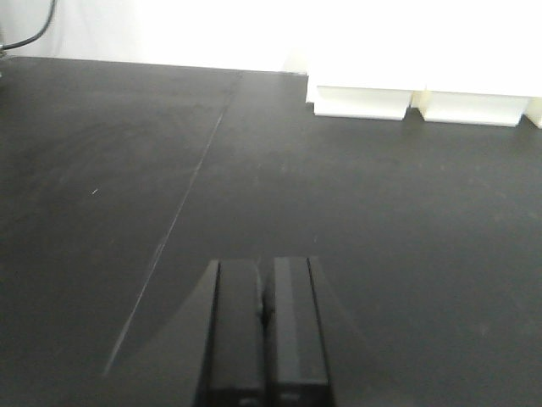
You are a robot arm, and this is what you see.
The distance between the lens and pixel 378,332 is 28.8 cm.
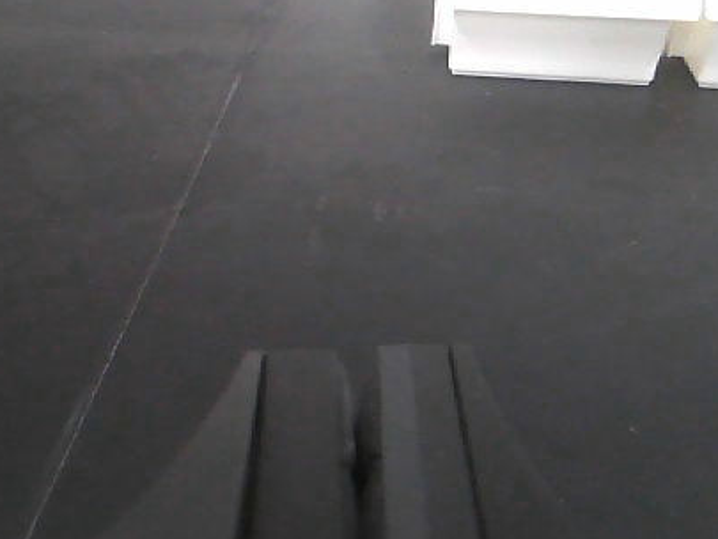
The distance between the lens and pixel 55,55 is 56.1 cm.
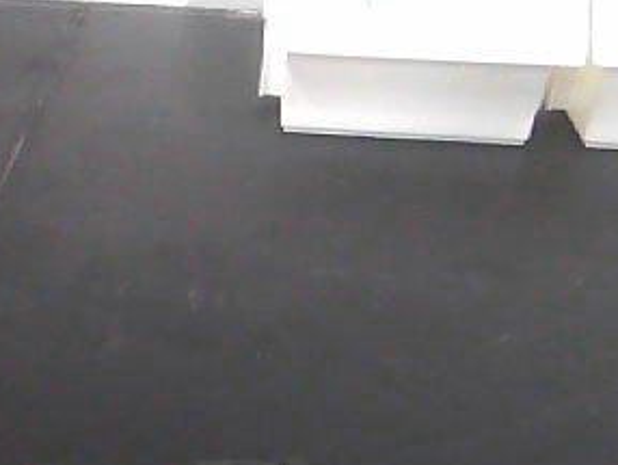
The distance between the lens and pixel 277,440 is 35.6 cm.
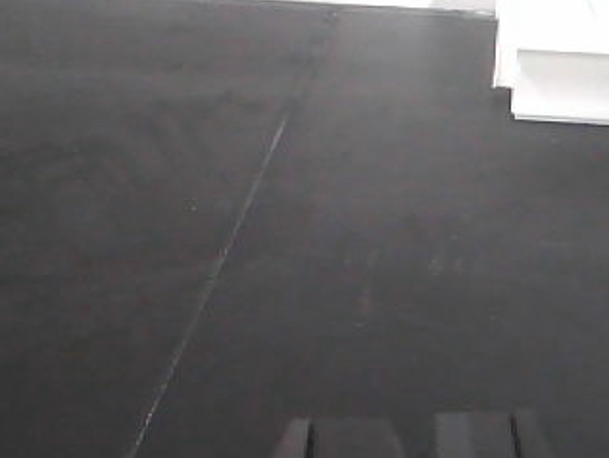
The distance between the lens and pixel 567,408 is 34.0 cm.
